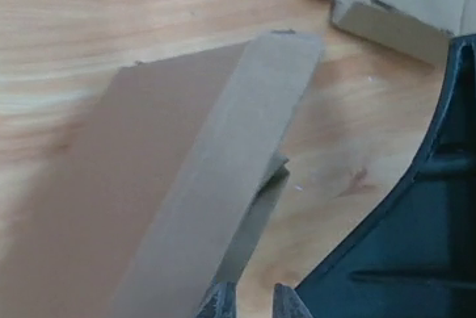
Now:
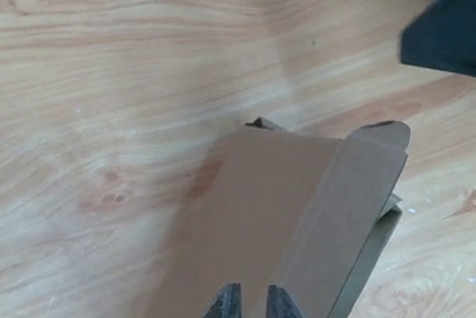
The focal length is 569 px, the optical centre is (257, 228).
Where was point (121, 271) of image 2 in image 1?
out of view
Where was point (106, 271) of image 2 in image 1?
out of view
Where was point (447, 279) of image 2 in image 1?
hidden
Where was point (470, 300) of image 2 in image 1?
hidden
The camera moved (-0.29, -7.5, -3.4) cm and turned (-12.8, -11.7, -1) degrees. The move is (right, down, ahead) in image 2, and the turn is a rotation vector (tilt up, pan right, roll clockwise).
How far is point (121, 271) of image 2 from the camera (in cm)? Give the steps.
In image 1: out of view, so can't triangulate
Depth ~ 28.3 cm
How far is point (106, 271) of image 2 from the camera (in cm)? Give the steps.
In image 1: out of view, so can't triangulate
Depth ~ 28.2 cm
